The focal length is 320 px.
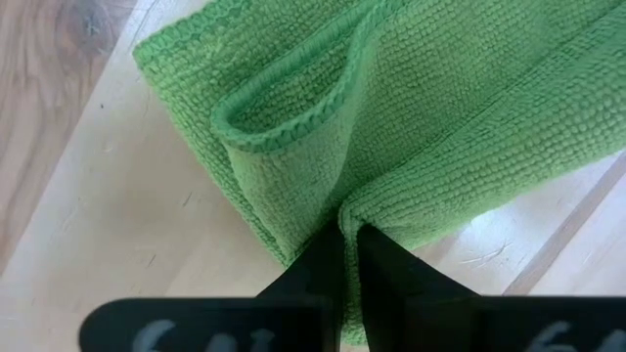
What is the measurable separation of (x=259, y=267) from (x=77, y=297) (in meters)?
0.063

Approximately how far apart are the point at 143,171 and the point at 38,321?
6.7 cm

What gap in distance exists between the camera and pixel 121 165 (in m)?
0.098

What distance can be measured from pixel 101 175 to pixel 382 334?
9.4cm

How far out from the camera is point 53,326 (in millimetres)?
111

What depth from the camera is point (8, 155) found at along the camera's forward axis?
0.091 meters

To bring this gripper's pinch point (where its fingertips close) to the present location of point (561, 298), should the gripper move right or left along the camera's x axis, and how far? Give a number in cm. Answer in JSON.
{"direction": "right", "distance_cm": 1.7}

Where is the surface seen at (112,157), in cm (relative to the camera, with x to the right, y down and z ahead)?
(-6.3, -0.7, 9.7)

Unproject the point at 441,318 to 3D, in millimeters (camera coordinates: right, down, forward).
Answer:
(17, 19, 43)

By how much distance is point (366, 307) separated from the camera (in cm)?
8.5

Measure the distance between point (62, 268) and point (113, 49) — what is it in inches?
2.91

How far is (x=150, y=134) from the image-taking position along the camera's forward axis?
0.318 ft

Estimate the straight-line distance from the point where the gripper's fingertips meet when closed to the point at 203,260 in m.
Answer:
0.051

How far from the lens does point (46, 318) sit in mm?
110

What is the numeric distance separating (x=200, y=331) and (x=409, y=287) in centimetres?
4.0

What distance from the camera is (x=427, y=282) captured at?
2.49 inches

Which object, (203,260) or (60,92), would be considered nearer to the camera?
(60,92)

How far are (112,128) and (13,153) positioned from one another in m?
0.028

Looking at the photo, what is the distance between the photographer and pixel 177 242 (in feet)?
0.357

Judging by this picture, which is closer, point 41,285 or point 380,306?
point 380,306

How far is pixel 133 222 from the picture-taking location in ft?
0.342

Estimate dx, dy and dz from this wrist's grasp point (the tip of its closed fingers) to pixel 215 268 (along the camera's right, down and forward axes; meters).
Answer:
(-0.046, 0.013, 0.004)

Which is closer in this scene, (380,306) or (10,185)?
(380,306)

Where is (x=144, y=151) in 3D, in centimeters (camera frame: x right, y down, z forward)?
(-5.3, -0.9, 9.8)
